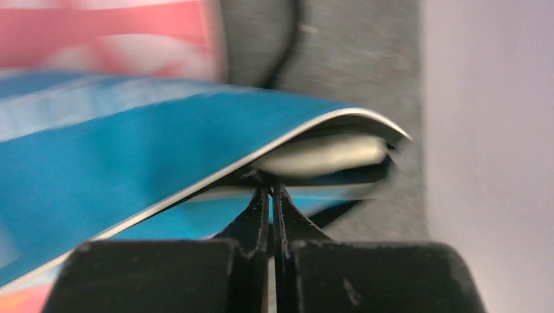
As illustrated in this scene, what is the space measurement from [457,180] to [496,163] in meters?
0.046

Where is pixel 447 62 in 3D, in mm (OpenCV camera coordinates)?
(200, -110, 326)

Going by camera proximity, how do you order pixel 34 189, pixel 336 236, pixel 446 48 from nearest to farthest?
pixel 34 189 < pixel 336 236 < pixel 446 48

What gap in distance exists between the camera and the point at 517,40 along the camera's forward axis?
277 mm

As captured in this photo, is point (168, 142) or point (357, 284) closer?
point (357, 284)

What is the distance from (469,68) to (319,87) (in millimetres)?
191

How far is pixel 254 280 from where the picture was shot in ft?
0.166

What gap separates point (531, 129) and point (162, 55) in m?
0.351

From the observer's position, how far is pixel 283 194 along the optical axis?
12.2cm

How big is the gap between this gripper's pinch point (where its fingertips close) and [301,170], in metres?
0.022

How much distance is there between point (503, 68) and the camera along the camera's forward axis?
0.292 metres

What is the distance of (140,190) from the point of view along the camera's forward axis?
0.477 feet

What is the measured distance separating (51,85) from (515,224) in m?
0.441

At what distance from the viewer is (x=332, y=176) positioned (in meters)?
0.170

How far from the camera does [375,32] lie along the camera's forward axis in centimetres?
27.5

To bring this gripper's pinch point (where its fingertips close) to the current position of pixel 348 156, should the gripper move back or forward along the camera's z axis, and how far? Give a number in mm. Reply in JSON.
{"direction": "forward", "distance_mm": 22}

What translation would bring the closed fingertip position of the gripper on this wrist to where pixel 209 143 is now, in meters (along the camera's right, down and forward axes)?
(-0.034, -0.024, 0.001)

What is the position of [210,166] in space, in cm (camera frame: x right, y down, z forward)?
(-3.3, 0.5, 14.5)

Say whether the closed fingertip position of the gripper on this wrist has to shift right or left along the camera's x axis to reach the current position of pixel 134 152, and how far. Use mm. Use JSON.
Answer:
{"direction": "left", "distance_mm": 75}

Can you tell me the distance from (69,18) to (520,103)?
1.297 ft

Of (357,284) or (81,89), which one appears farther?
(81,89)

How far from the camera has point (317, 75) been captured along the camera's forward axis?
0.837 ft

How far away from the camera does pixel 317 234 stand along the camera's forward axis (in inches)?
3.22

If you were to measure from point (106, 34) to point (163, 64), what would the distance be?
38 millimetres

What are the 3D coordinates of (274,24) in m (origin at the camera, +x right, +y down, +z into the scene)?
(-0.001, -0.109, 0.230)

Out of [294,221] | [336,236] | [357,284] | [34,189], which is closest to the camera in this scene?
[357,284]

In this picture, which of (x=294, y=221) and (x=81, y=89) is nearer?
(x=294, y=221)
